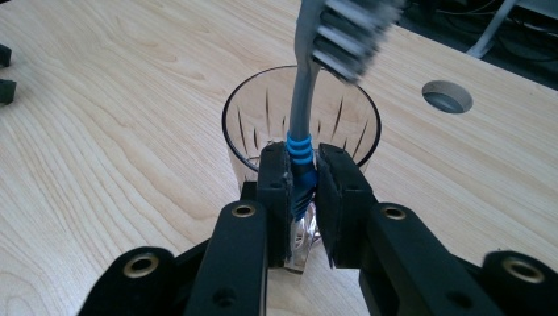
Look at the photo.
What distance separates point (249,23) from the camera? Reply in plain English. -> 375 mm or so.
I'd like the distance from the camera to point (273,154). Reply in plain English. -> It's about 97 mm away.
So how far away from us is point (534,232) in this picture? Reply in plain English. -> The camera is 209 mm from point (534,232).
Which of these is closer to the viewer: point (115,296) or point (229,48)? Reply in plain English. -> Point (115,296) is nearer.
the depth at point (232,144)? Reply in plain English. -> It's about 132 mm away.
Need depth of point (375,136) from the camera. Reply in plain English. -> It's 130 mm away.
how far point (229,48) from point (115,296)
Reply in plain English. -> Around 333 mm, point to point.
